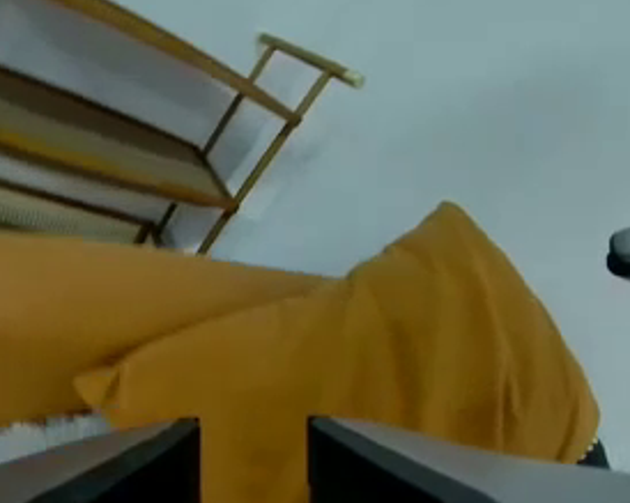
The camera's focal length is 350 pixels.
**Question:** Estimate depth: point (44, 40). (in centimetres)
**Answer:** 49.9cm

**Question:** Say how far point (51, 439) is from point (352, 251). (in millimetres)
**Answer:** 624mm

